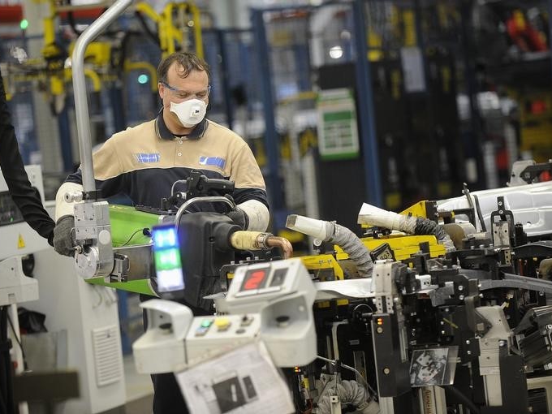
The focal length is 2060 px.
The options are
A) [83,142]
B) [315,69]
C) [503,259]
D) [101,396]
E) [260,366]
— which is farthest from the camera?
[315,69]

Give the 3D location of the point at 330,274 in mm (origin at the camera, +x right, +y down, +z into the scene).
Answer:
(207, 256, 7755)

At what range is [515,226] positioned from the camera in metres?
9.61

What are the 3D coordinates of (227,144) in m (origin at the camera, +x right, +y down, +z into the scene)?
(-0.19, -0.25, 8.17)

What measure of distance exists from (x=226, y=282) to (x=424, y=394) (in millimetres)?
1194

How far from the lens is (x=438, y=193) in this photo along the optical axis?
24658mm

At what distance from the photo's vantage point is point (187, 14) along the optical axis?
1819 cm

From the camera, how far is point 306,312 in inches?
226

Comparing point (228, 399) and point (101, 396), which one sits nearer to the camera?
point (228, 399)

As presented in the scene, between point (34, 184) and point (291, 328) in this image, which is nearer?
point (291, 328)

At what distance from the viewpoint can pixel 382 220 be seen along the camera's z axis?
29.3 feet

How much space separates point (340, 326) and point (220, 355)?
2351 mm

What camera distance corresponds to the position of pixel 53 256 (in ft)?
40.7

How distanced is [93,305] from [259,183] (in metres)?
4.41

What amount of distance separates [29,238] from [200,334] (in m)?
5.83

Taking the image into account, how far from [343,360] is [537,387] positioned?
100cm

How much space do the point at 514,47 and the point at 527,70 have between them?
0.54 meters

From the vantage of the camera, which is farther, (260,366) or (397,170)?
(397,170)

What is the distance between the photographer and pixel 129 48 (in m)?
19.2

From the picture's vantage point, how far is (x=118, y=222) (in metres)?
7.66

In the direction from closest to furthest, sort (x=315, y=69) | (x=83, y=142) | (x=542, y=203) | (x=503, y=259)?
(x=83, y=142)
(x=503, y=259)
(x=542, y=203)
(x=315, y=69)

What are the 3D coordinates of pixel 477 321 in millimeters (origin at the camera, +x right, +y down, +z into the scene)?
(732, 414, 7463)

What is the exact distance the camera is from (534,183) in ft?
36.7
